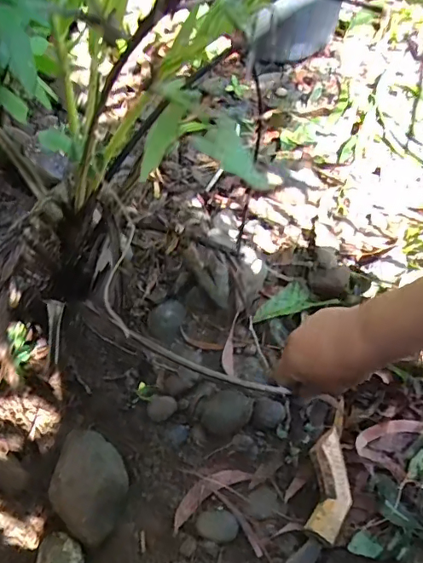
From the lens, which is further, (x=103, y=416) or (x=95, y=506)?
(x=103, y=416)

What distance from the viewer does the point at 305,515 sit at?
566mm

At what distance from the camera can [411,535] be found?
54.3 centimetres

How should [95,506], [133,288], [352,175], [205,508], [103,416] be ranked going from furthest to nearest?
[352,175] > [133,288] > [103,416] > [205,508] > [95,506]

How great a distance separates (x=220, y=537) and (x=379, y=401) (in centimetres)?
24.8

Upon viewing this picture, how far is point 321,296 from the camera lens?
722 millimetres

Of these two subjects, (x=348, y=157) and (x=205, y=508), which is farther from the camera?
(x=348, y=157)

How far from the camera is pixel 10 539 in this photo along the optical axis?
50.5 cm

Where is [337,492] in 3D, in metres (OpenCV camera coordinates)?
(0.136, 0.229, 0.553)

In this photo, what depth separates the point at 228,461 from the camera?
0.59 m

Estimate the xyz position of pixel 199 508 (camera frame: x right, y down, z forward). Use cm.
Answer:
(-1.4, 24.7, 54.8)

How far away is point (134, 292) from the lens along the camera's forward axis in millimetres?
718

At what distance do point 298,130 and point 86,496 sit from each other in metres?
0.74

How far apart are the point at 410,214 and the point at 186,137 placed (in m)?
0.41

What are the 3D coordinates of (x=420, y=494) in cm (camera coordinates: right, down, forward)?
(23.0, 23.4, 56.6)

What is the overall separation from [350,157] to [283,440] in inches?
21.82

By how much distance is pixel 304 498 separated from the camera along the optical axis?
0.57m

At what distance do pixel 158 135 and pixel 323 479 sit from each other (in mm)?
638

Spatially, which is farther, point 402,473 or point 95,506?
point 402,473

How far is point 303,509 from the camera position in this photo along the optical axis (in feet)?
1.87

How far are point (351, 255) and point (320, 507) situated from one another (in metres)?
0.38

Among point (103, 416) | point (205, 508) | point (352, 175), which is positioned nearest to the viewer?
point (205, 508)

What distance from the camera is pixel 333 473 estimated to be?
561 mm
